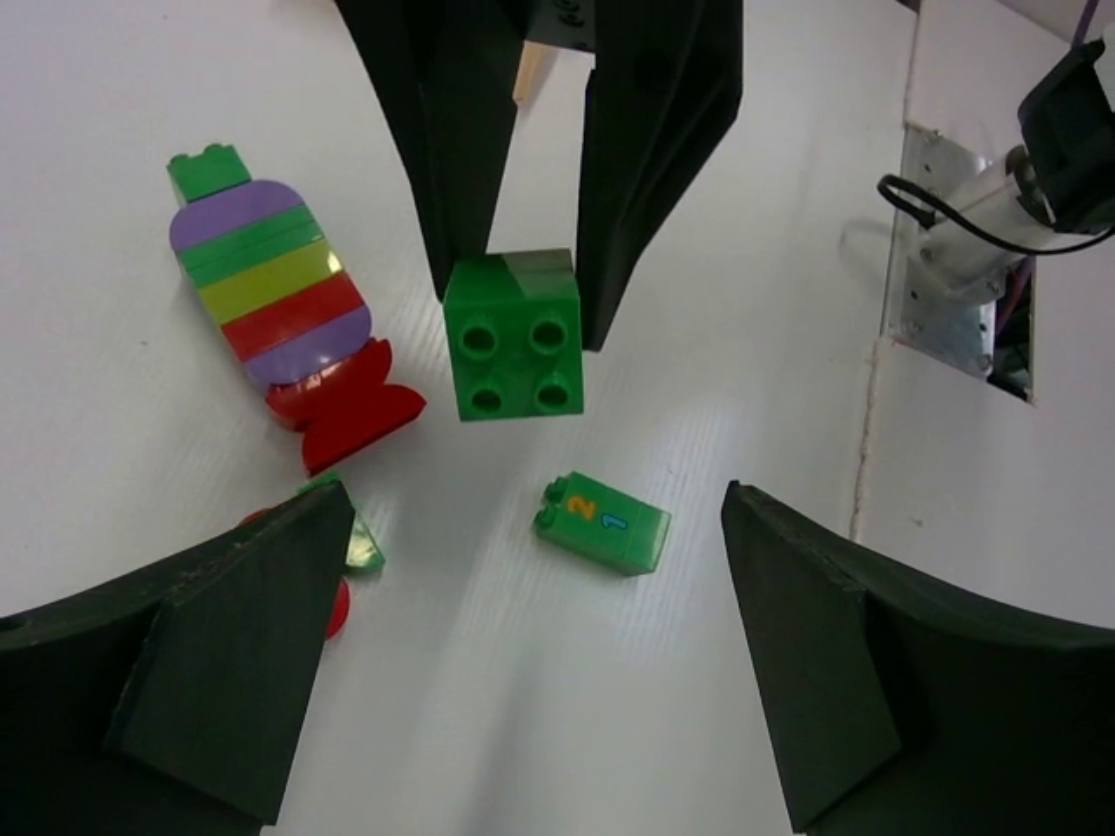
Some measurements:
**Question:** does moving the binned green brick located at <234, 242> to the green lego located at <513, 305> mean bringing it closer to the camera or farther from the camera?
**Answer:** closer

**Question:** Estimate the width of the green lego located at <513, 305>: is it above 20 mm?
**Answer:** yes

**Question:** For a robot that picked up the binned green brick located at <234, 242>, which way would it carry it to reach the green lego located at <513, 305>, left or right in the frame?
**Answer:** right

